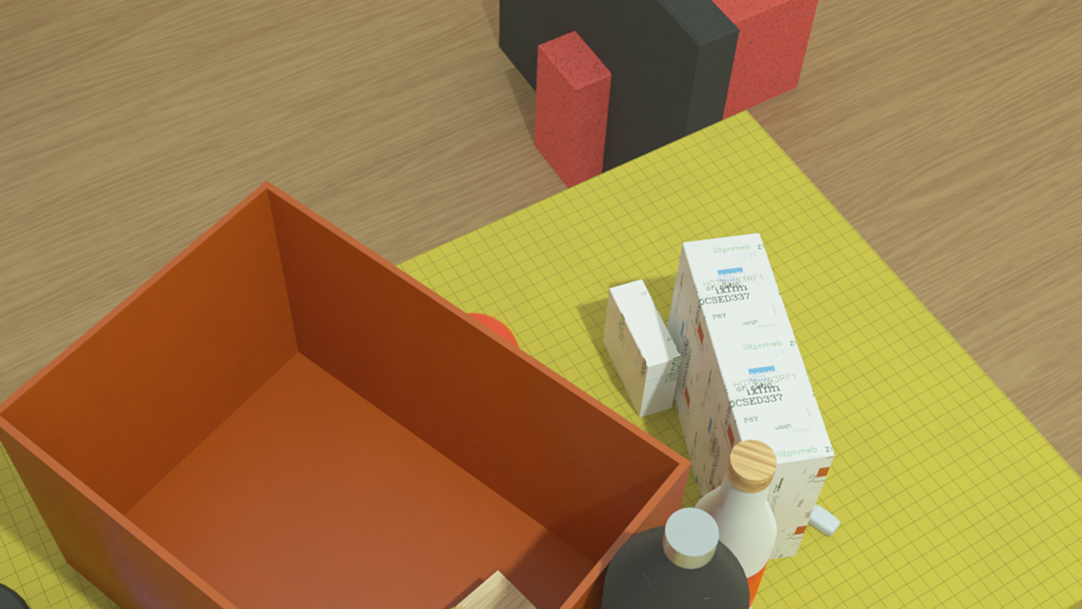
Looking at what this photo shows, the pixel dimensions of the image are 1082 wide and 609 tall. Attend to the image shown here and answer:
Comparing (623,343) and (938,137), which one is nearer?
(623,343)

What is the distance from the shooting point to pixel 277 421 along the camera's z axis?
3.924ft

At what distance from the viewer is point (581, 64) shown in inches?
93.88

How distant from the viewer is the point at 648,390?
1.179 m

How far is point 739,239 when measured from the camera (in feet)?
3.676

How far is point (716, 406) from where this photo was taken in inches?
42.42

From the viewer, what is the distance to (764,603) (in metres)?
1.117

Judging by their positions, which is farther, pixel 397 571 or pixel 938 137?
pixel 938 137

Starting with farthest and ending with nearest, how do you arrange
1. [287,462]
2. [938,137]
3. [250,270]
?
[938,137], [287,462], [250,270]

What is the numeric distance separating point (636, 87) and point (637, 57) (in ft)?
0.206

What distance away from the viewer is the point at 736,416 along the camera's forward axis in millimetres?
1027

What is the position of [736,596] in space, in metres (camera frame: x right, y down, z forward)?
(0.116, 0.172, 0.850)

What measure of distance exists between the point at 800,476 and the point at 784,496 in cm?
2.9

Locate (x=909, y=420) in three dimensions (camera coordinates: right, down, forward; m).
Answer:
(0.311, 0.098, 1.218)

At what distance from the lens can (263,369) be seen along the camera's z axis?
1203 mm

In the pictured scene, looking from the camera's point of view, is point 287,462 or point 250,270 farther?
point 287,462

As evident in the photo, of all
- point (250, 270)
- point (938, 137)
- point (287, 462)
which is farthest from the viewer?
point (938, 137)

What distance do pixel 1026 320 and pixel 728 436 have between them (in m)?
1.532

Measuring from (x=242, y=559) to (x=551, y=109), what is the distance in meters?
1.476

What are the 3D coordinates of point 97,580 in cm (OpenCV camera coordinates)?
(-33.3, 20.8, 108.5)

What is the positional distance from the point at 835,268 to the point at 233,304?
544 millimetres

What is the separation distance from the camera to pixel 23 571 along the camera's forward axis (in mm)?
1115

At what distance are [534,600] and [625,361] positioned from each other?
0.712 feet
